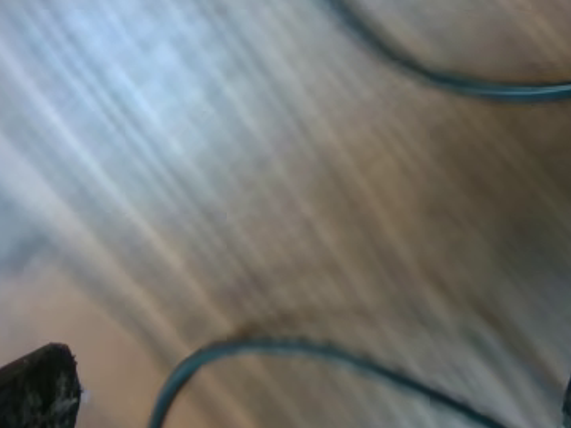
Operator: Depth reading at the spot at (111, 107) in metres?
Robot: 0.147
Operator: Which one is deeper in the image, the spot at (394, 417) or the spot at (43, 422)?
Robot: spot at (394, 417)
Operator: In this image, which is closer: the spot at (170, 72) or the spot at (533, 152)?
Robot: spot at (533, 152)
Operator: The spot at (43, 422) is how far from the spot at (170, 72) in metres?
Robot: 0.086
